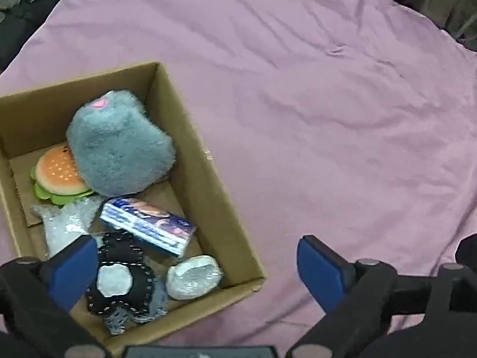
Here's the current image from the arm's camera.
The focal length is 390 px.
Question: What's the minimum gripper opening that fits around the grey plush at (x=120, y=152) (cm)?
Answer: Best guess: 7.0 centimetres.

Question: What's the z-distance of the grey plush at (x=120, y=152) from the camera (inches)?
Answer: It's 11.5 inches away.

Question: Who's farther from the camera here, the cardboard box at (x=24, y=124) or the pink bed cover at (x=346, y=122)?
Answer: The pink bed cover sits farther back.

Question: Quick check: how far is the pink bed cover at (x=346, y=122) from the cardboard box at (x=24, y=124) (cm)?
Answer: Around 37.0 centimetres, point to point.

